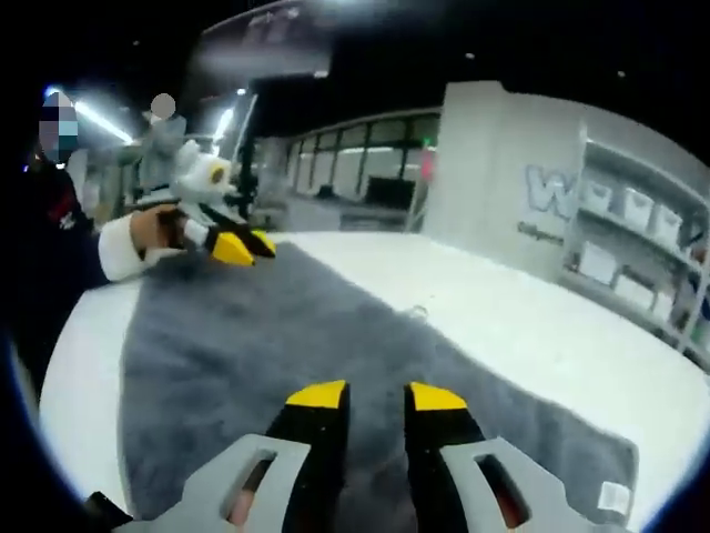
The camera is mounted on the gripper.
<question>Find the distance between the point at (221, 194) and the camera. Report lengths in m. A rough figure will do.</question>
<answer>~0.27 m</answer>
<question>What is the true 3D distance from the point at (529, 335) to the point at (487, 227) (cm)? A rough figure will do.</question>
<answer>~266 cm</answer>
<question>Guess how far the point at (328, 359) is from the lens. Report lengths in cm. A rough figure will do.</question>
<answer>~20 cm</answer>
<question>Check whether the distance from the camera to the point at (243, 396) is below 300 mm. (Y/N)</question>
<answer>Y</answer>
